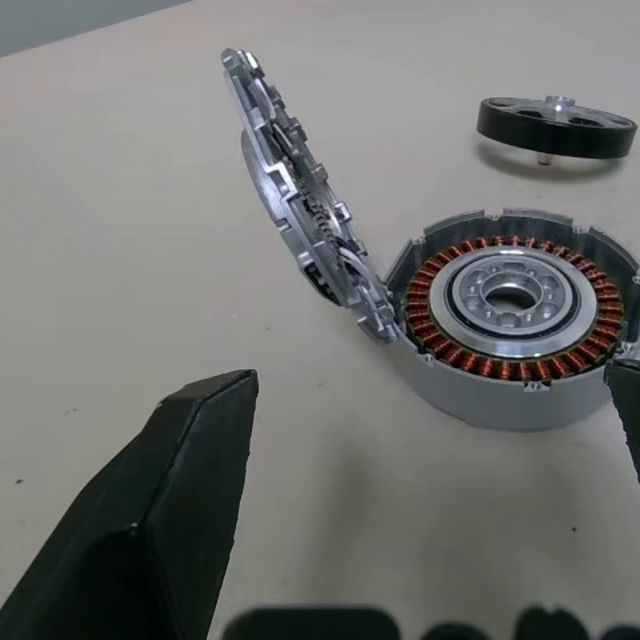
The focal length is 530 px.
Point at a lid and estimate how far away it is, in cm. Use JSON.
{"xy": [323, 263], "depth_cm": 10.8}
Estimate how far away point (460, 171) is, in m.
0.254
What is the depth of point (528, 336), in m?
0.154
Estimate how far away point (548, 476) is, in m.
0.144
